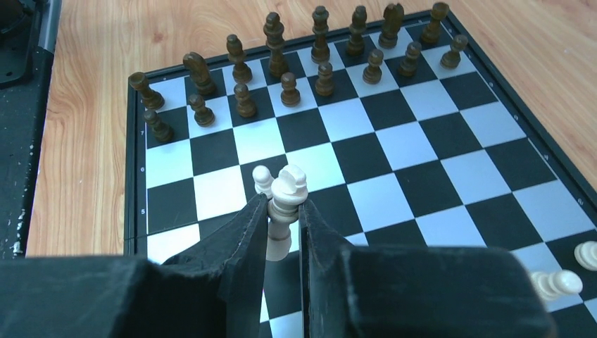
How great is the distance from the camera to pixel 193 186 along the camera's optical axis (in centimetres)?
22.2

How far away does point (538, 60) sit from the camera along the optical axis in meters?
0.285

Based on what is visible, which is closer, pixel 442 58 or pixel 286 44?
pixel 442 58

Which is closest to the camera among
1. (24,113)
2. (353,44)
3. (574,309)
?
(574,309)

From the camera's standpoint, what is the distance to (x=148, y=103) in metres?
0.254

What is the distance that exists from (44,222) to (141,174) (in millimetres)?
92

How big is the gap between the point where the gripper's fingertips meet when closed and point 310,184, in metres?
0.069

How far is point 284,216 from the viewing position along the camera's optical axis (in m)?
0.138

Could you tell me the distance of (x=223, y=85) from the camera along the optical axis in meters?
0.267

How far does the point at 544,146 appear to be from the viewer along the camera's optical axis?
0.720 feet

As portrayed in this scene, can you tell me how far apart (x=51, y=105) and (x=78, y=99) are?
1.04 inches

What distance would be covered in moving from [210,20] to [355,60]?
0.181 metres

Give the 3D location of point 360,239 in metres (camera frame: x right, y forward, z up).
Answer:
(0.042, 0.196, -0.047)

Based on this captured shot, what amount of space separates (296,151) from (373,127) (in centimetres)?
6.4

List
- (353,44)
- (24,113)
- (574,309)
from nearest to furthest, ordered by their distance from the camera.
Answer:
1. (574,309)
2. (353,44)
3. (24,113)

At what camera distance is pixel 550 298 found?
0.546 ft

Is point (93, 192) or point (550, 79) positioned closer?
point (93, 192)

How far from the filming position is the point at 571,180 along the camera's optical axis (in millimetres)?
207

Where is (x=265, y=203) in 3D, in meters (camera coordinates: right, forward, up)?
(-0.013, 0.136, -0.016)

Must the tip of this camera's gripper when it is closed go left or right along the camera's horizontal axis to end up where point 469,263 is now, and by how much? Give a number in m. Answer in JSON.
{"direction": "right", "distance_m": 0.025}

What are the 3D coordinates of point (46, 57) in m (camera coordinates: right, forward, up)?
(-0.276, 0.332, 0.122)

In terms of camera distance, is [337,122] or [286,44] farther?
[286,44]

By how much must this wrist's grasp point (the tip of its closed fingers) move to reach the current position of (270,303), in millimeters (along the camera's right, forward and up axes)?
(-9, 32, -64)

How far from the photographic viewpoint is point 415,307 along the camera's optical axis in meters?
0.030

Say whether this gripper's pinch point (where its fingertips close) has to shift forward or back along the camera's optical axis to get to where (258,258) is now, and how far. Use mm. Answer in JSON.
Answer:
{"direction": "back", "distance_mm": 51}
